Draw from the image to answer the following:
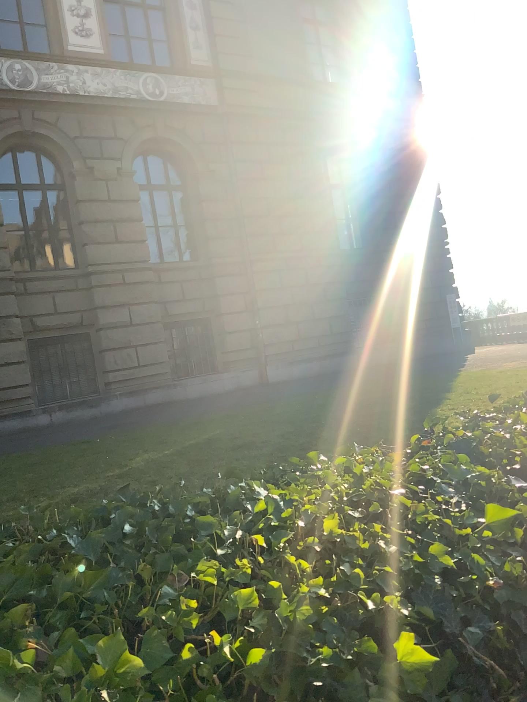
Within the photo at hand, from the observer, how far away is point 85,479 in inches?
186

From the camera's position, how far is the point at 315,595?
2.84 ft

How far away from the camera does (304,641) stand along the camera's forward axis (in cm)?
81

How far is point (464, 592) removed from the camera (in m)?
0.93

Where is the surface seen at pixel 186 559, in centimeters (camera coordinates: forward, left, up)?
(95, 12, -35)

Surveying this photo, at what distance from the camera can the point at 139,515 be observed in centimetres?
110

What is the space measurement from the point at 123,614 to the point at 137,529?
21cm

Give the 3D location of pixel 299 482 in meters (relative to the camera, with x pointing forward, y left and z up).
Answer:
(1.28, -0.08, -0.31)

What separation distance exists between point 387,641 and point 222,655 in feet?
0.81

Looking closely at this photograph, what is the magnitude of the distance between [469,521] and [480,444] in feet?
1.65

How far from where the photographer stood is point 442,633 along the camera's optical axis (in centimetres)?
85

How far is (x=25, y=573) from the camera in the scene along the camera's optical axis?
94 centimetres

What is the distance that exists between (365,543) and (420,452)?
580 millimetres

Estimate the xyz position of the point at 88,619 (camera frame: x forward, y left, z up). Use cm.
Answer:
(83, 25, -39)

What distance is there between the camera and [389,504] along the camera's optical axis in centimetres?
117

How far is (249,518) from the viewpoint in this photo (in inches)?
43.2
